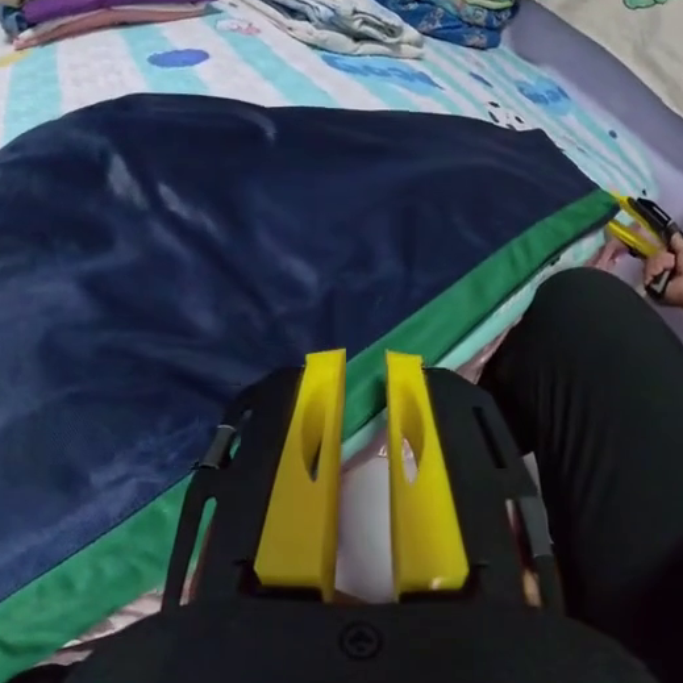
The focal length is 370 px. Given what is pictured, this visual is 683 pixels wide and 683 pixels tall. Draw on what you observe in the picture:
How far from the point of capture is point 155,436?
231mm

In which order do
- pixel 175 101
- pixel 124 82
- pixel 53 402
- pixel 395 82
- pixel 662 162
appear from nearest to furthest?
pixel 53 402 → pixel 175 101 → pixel 124 82 → pixel 395 82 → pixel 662 162

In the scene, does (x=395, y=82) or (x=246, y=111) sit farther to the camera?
(x=395, y=82)

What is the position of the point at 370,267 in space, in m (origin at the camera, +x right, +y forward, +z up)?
(0.027, 0.348, 0.070)

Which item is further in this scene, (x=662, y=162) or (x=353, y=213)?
(x=662, y=162)

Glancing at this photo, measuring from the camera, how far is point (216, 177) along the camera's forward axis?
33.4 centimetres

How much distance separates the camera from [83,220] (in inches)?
10.53

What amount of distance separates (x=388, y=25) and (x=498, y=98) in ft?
1.575

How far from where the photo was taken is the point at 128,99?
0.320 metres

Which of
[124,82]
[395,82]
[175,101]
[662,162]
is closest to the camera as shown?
[175,101]

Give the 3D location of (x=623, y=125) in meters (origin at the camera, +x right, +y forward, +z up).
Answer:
(1.266, 1.233, 1.017)

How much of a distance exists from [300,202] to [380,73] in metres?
0.708

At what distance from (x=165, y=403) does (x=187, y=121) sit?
29.2 centimetres

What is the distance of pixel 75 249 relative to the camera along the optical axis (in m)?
0.258

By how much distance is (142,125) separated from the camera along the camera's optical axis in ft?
1.034

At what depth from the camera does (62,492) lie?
194 mm

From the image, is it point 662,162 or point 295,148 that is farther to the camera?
point 662,162

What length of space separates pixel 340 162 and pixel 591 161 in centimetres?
122.4

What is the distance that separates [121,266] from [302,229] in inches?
6.51

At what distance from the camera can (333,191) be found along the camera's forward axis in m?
0.379

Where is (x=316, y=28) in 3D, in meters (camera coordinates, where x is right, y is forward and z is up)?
(-0.079, 0.745, 0.786)

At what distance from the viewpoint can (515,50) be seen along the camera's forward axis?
4.770ft

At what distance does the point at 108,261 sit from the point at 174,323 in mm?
81
